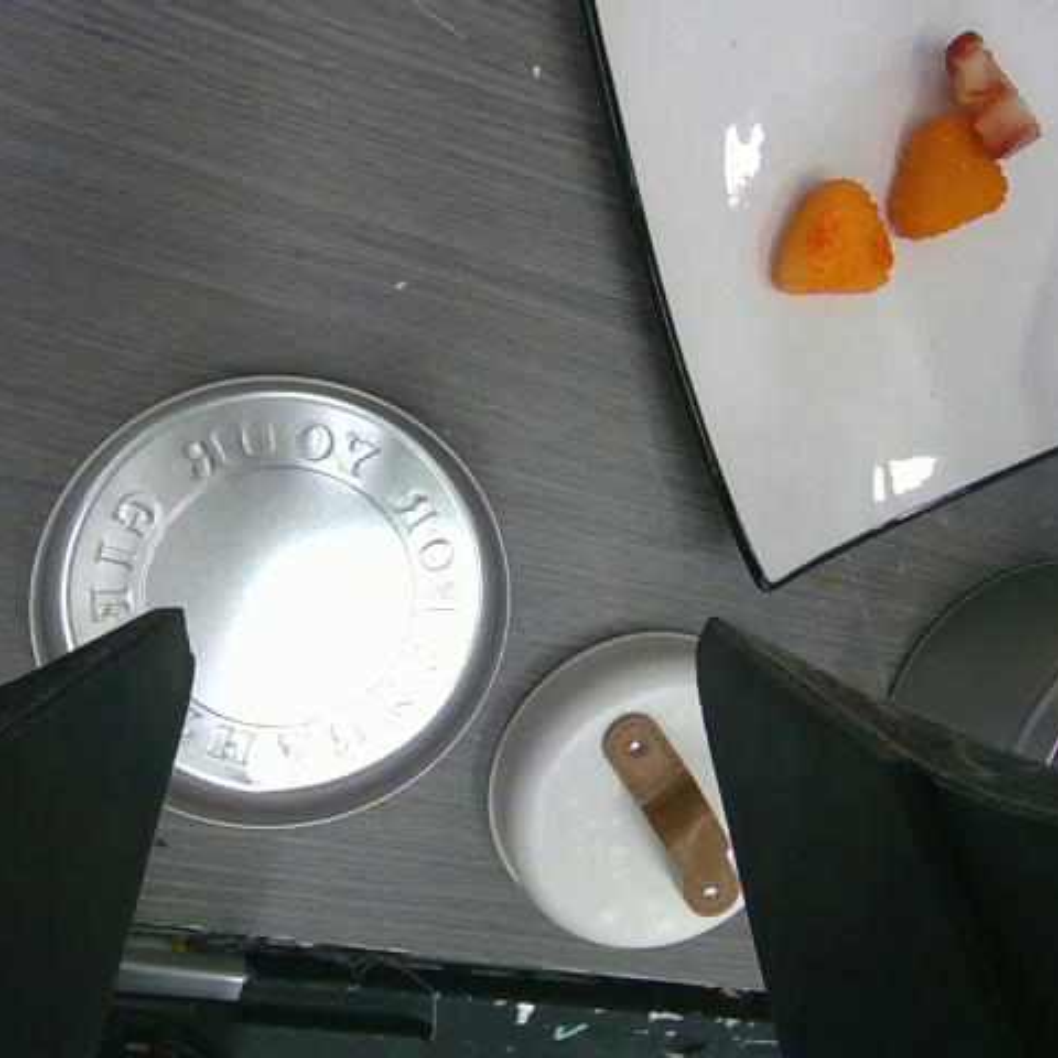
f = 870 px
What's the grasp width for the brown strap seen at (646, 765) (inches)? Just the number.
0.7
